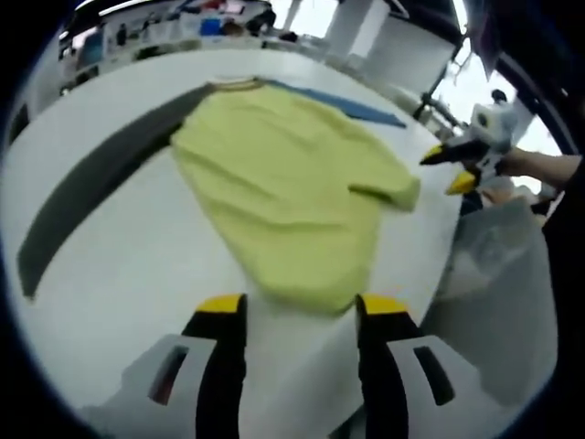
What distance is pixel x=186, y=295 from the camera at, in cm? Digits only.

10.9

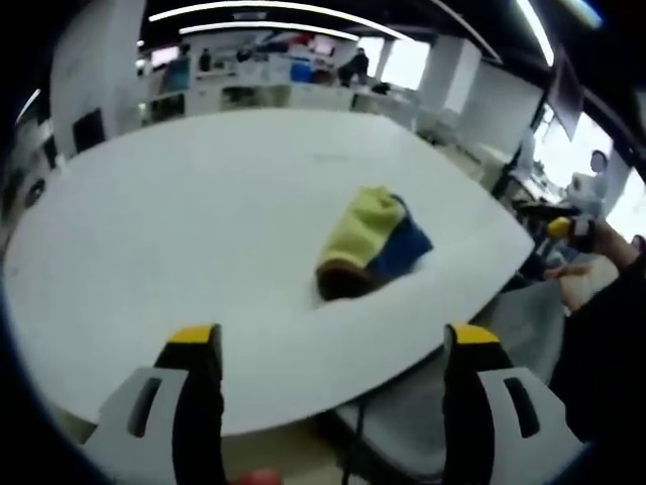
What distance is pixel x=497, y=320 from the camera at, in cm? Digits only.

31.6

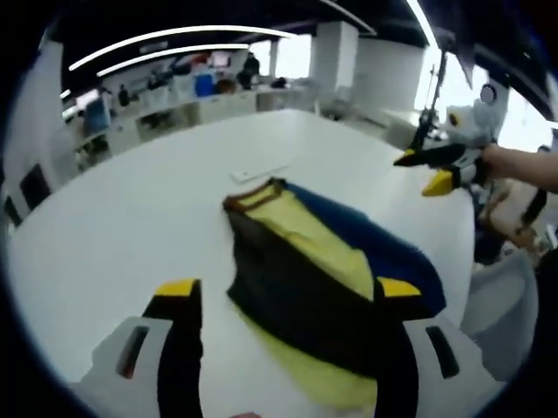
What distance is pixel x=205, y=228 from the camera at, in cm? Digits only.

32.2

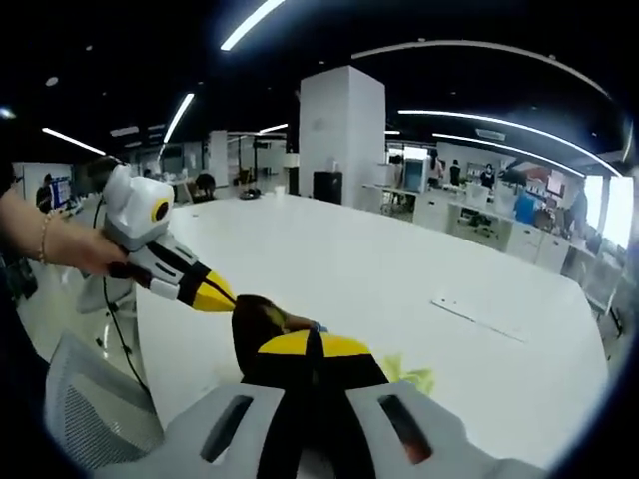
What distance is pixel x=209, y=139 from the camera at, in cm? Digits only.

527.1

